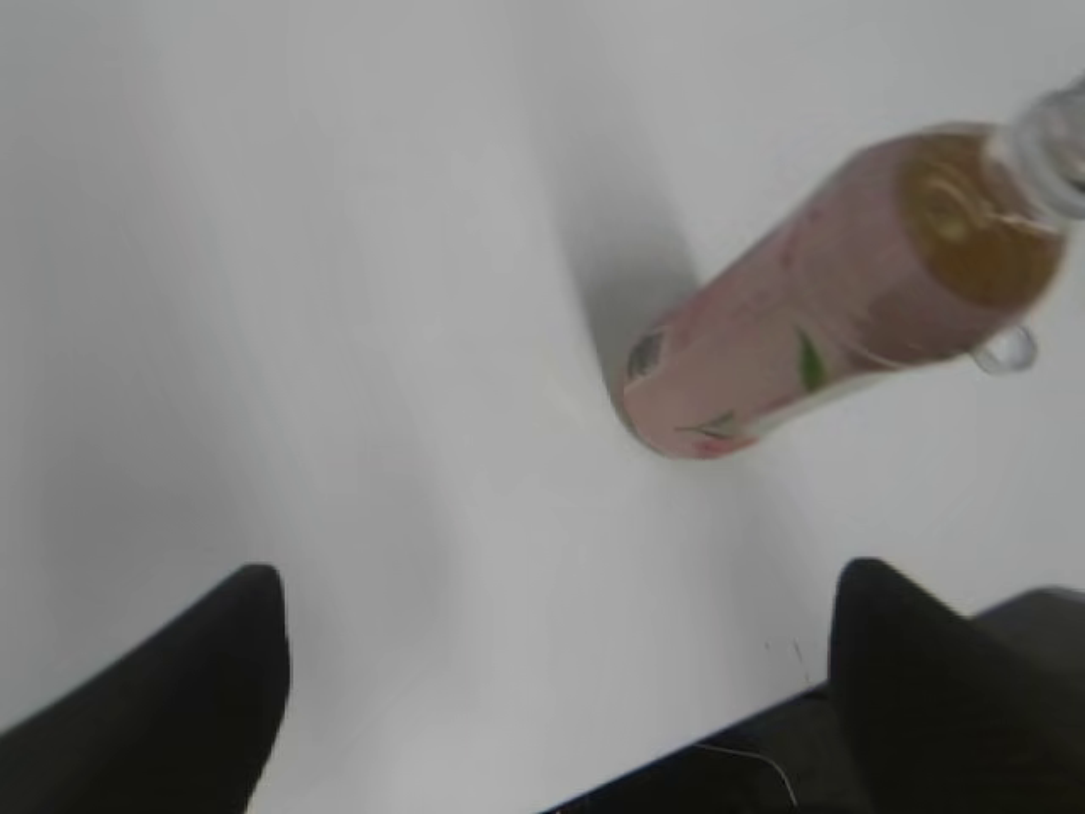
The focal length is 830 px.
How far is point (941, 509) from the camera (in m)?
0.369
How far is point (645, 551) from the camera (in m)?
0.328
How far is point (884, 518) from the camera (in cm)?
36.1
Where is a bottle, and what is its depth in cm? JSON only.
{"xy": [924, 250], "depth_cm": 19.2}
